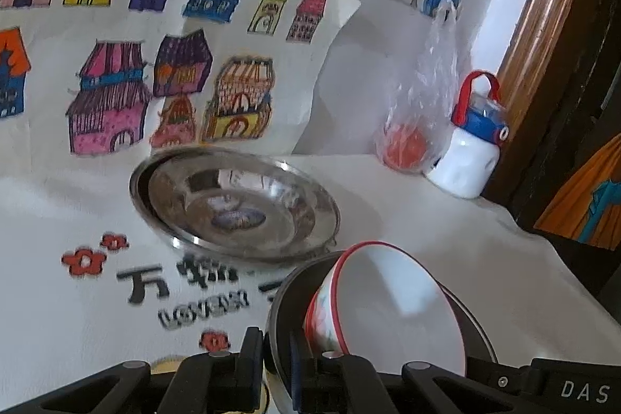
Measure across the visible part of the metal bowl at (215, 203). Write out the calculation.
True span ≈ 16.4 cm
Edges: (130, 185), (338, 228)
Span in the image = √((338 - 130)² + (228 - 185)²) = 212 px
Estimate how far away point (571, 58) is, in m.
0.53
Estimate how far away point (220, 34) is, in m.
0.33
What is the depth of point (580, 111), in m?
0.63
